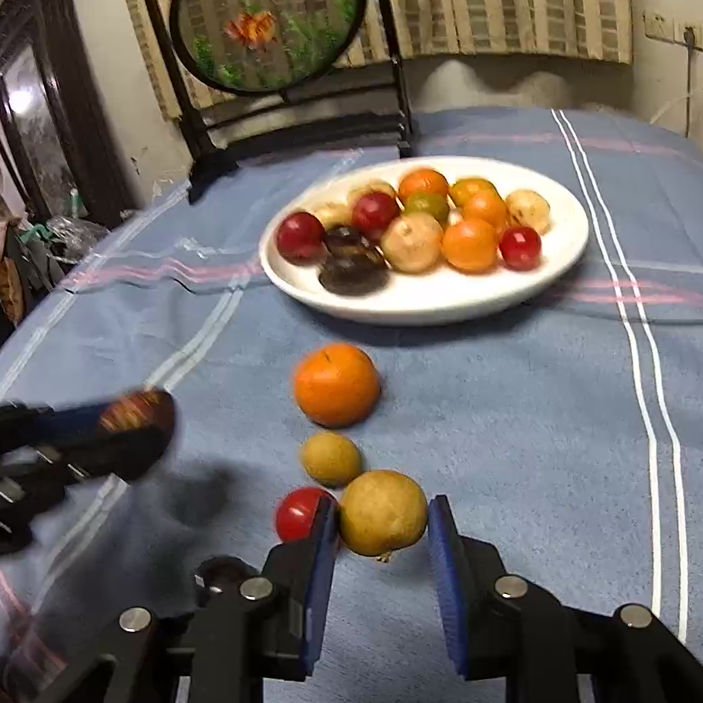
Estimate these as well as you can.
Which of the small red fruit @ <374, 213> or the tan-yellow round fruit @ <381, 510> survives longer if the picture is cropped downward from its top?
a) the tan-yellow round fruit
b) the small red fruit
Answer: a) the tan-yellow round fruit
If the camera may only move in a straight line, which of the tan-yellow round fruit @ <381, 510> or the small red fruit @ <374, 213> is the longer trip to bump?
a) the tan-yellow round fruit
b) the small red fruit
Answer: b) the small red fruit
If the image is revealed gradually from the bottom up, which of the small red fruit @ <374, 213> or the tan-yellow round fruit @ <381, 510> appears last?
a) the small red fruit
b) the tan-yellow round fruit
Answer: a) the small red fruit
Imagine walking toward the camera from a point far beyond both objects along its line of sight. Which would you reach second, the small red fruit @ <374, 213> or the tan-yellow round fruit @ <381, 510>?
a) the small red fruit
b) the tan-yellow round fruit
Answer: b) the tan-yellow round fruit
